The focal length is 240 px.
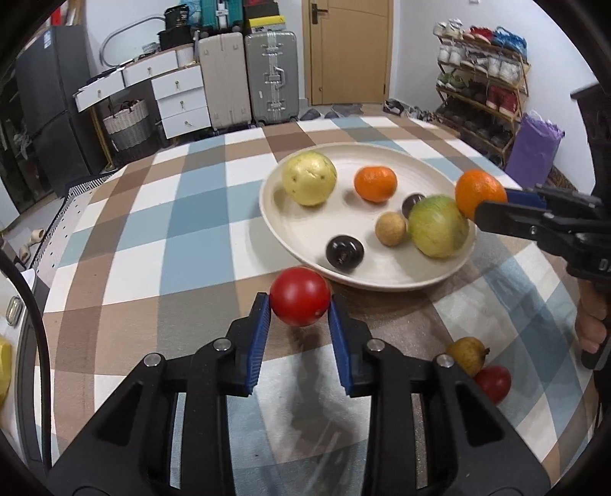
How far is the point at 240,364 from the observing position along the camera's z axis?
0.071 meters

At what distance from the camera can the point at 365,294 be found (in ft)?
0.598

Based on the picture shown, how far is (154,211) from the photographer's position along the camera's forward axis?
270 mm

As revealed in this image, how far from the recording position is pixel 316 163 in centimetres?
21.8

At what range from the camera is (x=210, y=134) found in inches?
69.47

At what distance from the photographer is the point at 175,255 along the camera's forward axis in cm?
21.7

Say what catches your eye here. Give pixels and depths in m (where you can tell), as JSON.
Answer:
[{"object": "yellow-green guava", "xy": [309, 177], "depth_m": 0.215}, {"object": "shoe rack", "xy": [485, 84]}, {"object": "larger green fruit", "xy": [438, 226], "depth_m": 0.163}, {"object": "red tomato", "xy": [300, 296], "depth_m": 0.119}, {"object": "checked tablecloth", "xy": [153, 237], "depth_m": 0.237}, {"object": "small tan fruit", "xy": [390, 229], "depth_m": 0.199}]

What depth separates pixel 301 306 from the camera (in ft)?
0.389

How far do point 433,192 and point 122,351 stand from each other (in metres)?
0.368

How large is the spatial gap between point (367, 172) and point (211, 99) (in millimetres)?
1815

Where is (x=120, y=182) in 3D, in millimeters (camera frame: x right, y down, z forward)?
(-341, -109, 343)

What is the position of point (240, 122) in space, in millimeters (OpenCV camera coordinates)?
(-475, -958, 1718)

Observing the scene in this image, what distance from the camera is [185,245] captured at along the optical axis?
8.88 inches

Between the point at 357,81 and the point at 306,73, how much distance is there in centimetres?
57.9

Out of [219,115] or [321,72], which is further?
[321,72]

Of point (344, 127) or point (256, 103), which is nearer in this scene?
point (344, 127)

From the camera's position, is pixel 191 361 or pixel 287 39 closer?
pixel 191 361

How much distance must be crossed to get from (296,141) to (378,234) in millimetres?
256
